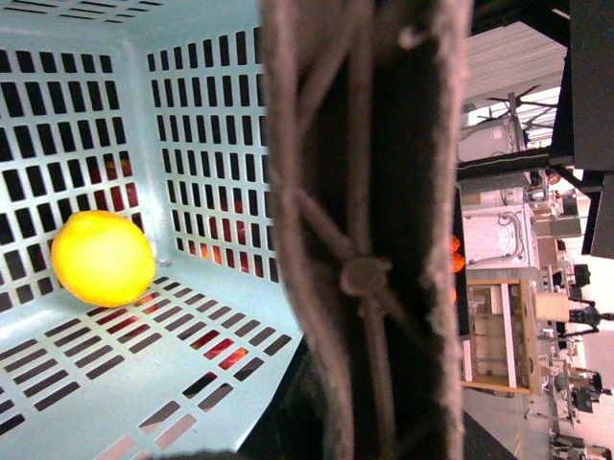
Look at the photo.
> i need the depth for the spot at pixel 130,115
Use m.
0.307
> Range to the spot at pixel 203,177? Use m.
0.304
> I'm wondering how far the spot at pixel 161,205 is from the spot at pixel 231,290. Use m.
0.101
